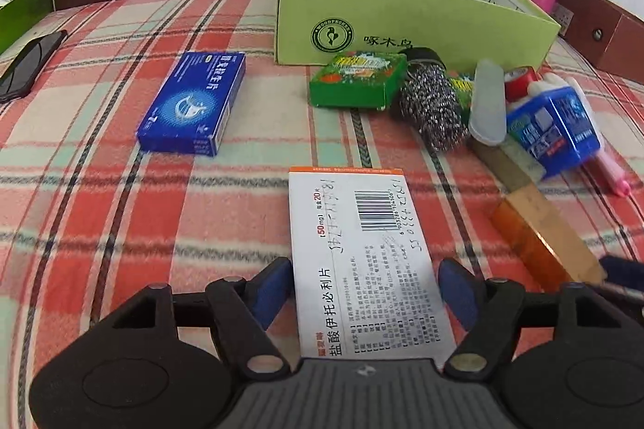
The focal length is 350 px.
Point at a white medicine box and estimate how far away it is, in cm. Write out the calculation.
Pixel: (364, 260)
Edges: (294, 273), (431, 260)
Apparent span = √((431 − 294)² + (273 − 260)²) = 138 px
Real span ≈ 5.9 cm
Distance = focal length × real span / apparent span = 350 × 5.9 / 138 = 15.0 cm
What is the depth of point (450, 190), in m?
0.22
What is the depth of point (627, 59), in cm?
44.4
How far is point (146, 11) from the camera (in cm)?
34.5
